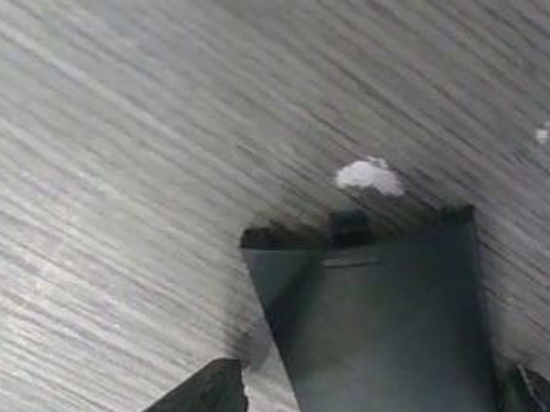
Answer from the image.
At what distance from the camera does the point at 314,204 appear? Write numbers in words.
Thirteen centimetres

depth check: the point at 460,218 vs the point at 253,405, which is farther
The point at 253,405

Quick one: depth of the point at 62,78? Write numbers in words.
Twelve centimetres

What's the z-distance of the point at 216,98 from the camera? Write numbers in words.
Twelve centimetres

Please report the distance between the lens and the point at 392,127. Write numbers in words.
Twelve centimetres

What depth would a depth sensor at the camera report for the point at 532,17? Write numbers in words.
Ten centimetres

